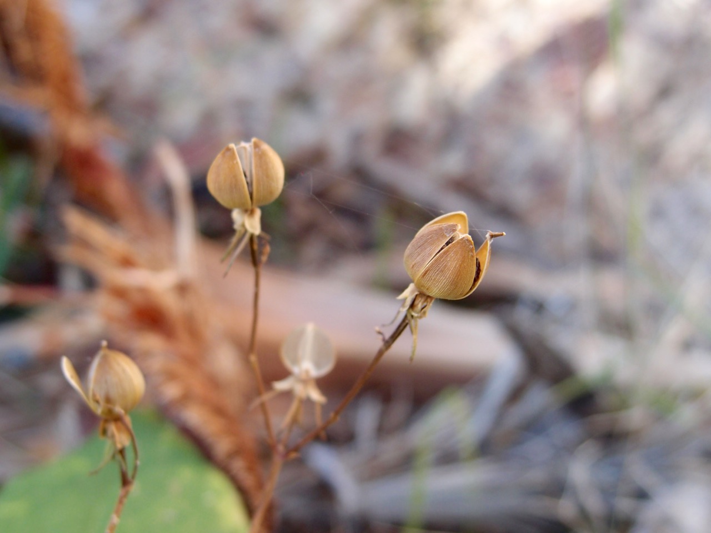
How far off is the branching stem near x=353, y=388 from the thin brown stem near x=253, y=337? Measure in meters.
about 0.011 m
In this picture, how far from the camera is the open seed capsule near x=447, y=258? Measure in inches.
about 2.6 in
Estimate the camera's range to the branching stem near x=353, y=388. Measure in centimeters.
about 7.4 cm
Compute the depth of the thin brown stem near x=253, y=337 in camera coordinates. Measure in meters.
about 0.080 m
